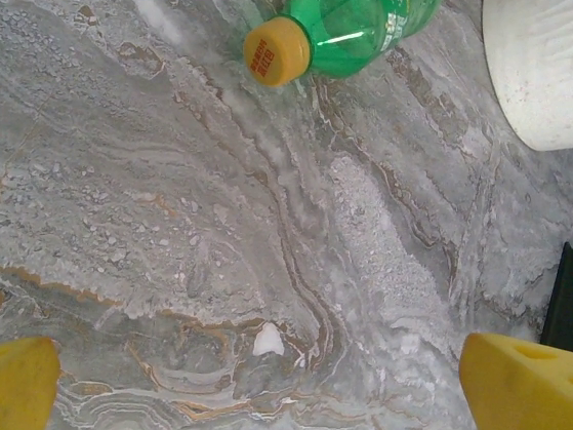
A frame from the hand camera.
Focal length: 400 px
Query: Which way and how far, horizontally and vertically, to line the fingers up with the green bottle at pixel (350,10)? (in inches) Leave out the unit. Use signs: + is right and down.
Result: [1.8, -2.9]
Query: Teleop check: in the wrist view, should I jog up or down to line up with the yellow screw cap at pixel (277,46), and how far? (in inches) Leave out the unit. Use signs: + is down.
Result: -2.3
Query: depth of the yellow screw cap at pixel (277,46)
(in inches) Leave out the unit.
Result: 7.3
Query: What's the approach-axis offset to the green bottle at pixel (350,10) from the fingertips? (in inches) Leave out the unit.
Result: 6.1
